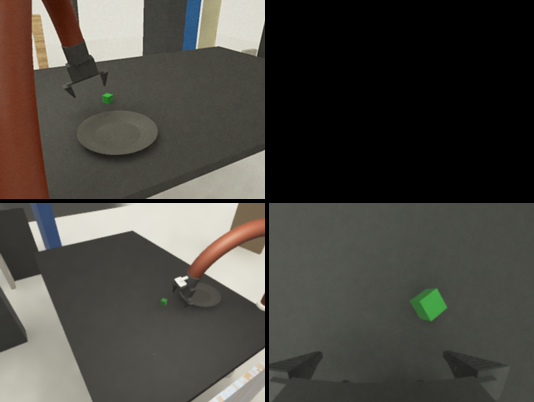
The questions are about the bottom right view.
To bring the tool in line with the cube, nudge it right.
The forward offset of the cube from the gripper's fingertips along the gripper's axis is 5.9 centimetres.
